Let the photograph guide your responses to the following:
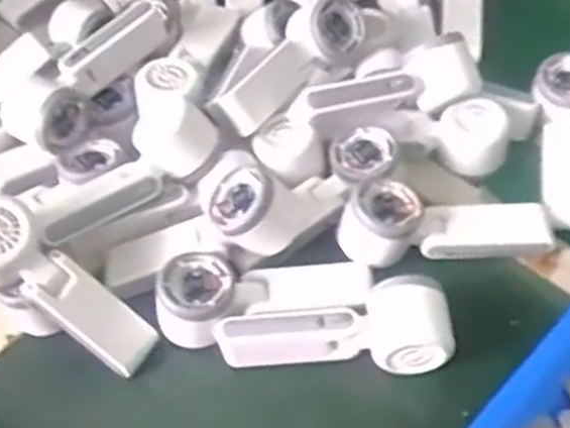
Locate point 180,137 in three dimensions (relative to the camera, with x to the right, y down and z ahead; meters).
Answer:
(-0.087, -0.063, 0.667)

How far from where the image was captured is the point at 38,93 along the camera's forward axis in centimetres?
72.7

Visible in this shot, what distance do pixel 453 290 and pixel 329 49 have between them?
0.839 ft

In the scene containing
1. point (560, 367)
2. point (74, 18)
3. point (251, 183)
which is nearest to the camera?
point (560, 367)

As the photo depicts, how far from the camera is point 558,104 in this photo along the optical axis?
0.739 m

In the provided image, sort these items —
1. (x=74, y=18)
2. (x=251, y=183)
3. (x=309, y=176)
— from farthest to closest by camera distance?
(x=74, y=18), (x=309, y=176), (x=251, y=183)

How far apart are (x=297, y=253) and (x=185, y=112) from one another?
150 millimetres

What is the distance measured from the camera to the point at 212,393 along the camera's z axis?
0.624 metres

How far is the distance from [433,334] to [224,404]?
0.167 meters

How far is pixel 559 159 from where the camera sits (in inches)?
28.63

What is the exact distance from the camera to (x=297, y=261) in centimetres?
65.6

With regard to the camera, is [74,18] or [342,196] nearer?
[342,196]

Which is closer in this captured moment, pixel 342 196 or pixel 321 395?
pixel 321 395

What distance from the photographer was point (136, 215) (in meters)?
0.678

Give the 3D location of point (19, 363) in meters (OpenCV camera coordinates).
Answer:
(-0.214, 0.121, 0.650)

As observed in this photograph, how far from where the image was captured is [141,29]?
771mm

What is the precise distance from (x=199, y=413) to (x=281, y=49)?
1.115 ft

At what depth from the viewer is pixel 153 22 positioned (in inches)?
30.63

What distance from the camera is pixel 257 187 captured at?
2.084 feet

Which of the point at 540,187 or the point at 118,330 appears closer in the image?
the point at 118,330

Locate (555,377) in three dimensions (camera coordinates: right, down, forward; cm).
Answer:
(19.5, 11.7, 57.8)

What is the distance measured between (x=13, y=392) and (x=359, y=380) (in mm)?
275

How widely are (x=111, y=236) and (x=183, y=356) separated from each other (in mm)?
125
